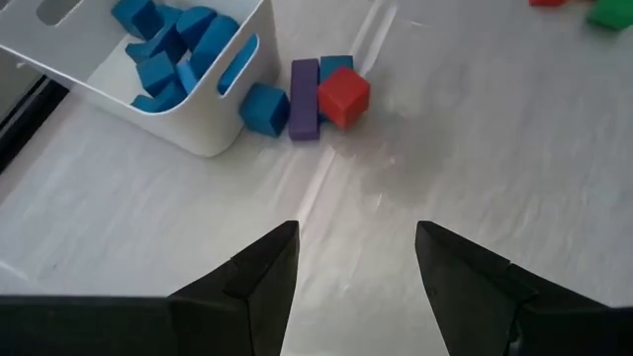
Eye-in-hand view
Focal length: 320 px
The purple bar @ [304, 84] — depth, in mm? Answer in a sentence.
The depth of the purple bar @ [304, 84] is 280mm.
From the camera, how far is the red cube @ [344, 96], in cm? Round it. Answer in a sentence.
From the viewpoint of this photo, the red cube @ [344, 96] is 24cm away.
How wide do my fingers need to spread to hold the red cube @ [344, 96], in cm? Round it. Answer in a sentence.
Measured across, the red cube @ [344, 96] comes to 4cm.
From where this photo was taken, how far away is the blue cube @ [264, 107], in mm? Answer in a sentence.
The distance between the lens and the blue cube @ [264, 107] is 259mm.
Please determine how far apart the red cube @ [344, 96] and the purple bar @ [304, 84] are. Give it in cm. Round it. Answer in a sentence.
The red cube @ [344, 96] and the purple bar @ [304, 84] sit about 6cm from each other.
